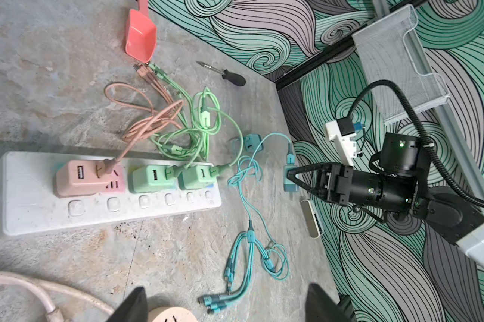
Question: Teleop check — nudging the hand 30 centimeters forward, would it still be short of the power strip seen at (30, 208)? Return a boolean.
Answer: false

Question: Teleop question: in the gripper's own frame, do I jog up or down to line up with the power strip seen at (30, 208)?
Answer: down

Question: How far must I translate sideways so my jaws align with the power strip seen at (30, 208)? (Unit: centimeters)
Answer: 18.9 to the left

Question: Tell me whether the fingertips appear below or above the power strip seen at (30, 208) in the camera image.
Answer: below

